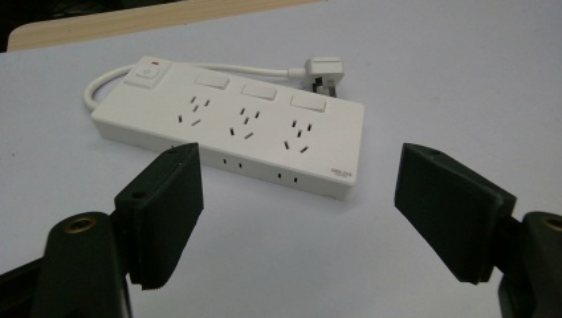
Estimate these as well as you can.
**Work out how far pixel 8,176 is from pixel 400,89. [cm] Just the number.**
36

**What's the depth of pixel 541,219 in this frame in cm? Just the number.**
7

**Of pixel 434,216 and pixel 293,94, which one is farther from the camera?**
pixel 293,94

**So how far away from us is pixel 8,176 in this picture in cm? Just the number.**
22

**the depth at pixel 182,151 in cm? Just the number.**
10

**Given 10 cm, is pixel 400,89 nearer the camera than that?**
Nope.

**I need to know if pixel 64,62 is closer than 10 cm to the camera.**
Nope.

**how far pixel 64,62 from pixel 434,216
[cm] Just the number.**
37

